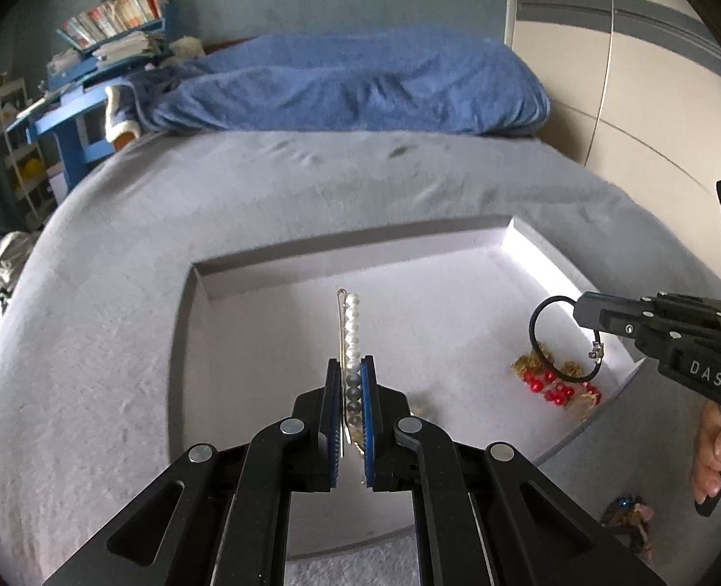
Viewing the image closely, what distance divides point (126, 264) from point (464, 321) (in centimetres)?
32.5

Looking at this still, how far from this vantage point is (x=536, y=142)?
76.6 cm

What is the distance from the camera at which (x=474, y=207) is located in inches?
14.12

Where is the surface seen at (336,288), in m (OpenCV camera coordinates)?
(-0.018, -0.004, 0.226)

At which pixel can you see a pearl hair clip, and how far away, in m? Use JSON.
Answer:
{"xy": [352, 328], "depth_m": 0.119}

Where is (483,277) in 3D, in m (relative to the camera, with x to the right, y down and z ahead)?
(0.106, -0.013, 0.242)

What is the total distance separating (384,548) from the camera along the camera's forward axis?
101 millimetres

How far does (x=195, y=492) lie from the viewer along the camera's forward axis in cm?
5.0

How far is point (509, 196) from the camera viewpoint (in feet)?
1.333

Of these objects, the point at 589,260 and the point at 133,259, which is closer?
the point at 133,259

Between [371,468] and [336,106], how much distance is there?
0.832 meters

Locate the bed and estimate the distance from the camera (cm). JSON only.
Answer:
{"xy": [109, 276], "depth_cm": 22.6}

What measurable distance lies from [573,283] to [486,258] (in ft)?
0.286

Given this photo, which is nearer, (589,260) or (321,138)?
(589,260)

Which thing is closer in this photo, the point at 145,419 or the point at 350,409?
the point at 350,409

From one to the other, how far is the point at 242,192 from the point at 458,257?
0.283 metres

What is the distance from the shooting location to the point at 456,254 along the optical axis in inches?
10.34

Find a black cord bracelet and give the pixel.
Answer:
(543, 324)

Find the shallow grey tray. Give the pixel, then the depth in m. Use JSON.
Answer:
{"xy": [531, 251], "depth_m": 0.248}

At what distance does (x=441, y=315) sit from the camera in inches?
8.28

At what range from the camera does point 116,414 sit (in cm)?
13.3
